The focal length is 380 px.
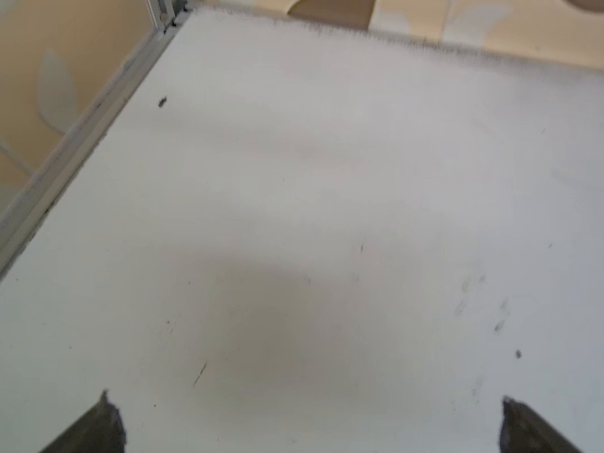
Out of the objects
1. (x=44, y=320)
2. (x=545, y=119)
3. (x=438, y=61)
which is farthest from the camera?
(x=438, y=61)

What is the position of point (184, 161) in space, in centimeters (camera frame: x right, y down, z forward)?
(-9.3, -4.9, 30.4)

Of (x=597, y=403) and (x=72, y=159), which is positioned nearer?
(x=597, y=403)

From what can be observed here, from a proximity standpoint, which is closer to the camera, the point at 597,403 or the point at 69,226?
the point at 597,403

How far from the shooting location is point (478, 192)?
0.956 ft

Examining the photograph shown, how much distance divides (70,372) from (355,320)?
0.17 meters

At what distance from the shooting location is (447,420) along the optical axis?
213mm

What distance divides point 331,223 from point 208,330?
4.21 inches

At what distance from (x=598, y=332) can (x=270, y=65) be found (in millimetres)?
328

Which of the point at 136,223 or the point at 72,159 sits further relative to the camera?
the point at 72,159

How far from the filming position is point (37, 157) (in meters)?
0.35

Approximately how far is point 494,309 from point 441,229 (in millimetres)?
61

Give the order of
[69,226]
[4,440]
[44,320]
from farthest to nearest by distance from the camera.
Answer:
[69,226] → [44,320] → [4,440]

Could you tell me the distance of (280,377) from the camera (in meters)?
0.23

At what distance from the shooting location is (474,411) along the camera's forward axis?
21.5 centimetres

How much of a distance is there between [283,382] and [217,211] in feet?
0.40

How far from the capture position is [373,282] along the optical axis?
254 millimetres

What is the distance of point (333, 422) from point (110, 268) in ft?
0.55

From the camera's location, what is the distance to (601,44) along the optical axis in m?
0.38

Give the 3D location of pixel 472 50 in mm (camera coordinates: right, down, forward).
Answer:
(184, -177, 397)

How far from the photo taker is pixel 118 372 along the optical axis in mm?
225

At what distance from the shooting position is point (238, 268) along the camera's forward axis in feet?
0.85

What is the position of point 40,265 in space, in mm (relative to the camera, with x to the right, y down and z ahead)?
(-172, 24, 258)
